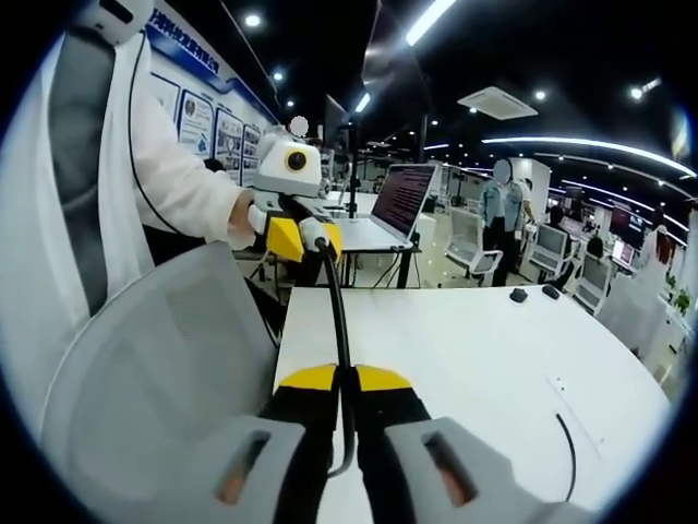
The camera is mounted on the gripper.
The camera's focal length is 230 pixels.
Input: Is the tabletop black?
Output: No, it's white.
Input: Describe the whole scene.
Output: A gripper with yellow-tipped jaws holds a black cable over a white table in a busy office. Someone in a white top on the left is using another gripper device on the same cable. Behind them are an open computer, office chairs, other people and long ceiling lights.
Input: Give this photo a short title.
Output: Two Grippers Handling a Black Cable
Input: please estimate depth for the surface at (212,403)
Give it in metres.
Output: Around 0.22m
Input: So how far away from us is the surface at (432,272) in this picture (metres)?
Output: Around 2.75m
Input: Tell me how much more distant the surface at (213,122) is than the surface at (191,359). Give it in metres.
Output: Around 1.70m
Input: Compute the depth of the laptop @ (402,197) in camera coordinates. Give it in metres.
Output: Around 0.71m
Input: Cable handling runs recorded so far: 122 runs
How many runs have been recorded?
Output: So far, 122 runs have been recorded.
